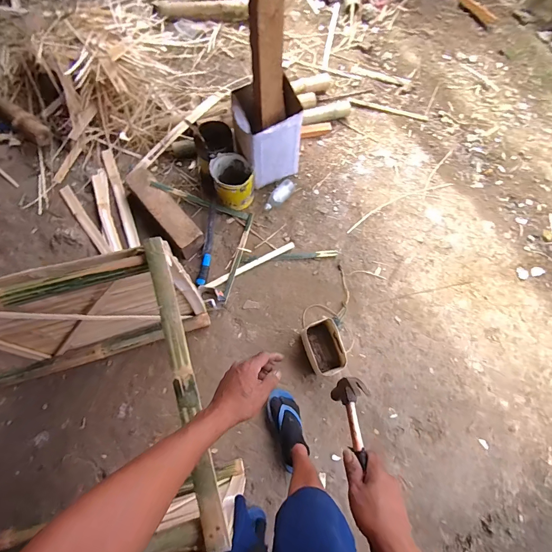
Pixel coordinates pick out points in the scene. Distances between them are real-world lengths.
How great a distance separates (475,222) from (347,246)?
64.9 centimetres

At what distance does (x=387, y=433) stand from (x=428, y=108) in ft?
5.568

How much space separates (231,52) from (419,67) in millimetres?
1100

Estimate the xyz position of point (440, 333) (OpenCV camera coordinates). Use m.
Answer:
(0.676, 0.237, 1.379)

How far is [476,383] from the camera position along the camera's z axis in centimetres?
133.0

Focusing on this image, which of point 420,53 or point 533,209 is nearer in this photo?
point 533,209

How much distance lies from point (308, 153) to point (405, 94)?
29.26 inches

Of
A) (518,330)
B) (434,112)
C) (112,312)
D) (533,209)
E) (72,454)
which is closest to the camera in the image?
(112,312)

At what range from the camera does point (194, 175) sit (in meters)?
1.578

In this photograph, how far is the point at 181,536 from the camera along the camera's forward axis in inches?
23.33

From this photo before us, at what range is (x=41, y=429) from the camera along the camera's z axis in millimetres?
1188

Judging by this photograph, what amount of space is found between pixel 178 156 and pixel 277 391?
1.160m

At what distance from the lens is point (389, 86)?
190.2cm

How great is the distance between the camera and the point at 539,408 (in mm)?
1337

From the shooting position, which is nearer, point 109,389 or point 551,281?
point 109,389

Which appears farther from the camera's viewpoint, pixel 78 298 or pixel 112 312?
pixel 112 312

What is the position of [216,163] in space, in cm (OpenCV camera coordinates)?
(-25.2, -47.6, 142.9)

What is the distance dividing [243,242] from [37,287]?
84.4cm

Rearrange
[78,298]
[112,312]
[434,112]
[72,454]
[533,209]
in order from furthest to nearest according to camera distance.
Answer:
[434,112] → [533,209] → [72,454] → [112,312] → [78,298]

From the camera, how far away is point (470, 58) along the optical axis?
2.048m

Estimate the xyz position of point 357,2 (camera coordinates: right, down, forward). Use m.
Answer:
(0.519, -1.737, 2.142)

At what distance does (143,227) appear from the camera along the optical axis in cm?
150.9

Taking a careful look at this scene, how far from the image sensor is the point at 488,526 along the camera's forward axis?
3.921 ft
